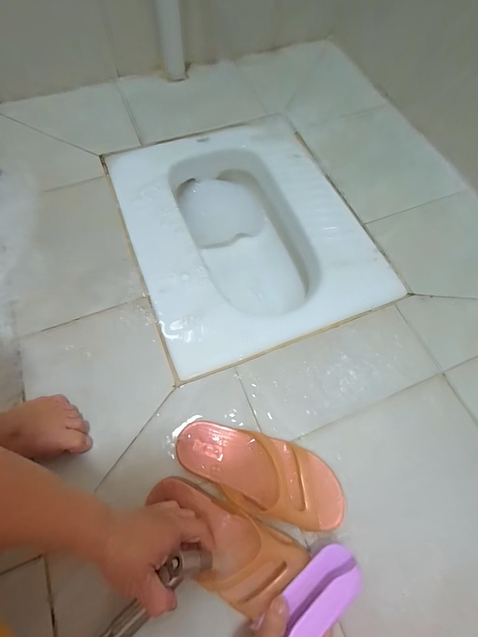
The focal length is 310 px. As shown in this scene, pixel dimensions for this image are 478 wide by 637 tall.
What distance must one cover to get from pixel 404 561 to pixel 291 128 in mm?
811

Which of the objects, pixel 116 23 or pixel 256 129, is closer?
pixel 116 23

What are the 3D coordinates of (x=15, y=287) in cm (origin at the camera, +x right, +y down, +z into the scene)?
(-37.9, -5.3, 52.6)

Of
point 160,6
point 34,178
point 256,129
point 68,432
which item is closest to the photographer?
point 68,432

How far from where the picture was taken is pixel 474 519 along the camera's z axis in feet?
1.301

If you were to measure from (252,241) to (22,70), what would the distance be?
1.974 ft

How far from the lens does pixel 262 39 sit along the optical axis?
864 mm

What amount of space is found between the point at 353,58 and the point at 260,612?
3.787ft

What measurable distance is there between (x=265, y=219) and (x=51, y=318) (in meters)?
0.476

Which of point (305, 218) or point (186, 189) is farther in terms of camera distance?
point (186, 189)

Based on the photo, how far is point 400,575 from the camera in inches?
14.92

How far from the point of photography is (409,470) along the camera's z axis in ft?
1.402

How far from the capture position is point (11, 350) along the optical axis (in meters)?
0.484

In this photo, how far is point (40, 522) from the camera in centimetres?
24.6

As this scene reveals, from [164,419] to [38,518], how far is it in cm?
21.4

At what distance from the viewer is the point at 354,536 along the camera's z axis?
15.69 inches

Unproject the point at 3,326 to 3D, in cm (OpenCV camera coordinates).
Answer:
(-37.8, 1.3, 49.8)

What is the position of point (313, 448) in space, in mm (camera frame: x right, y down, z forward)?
(107, 186, 443)

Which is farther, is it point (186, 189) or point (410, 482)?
point (186, 189)

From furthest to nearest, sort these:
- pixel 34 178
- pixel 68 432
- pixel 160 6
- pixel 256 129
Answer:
pixel 256 129
pixel 34 178
pixel 160 6
pixel 68 432

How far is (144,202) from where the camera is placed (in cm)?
62.1

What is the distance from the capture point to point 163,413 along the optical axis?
456mm

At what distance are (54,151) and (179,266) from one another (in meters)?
0.462
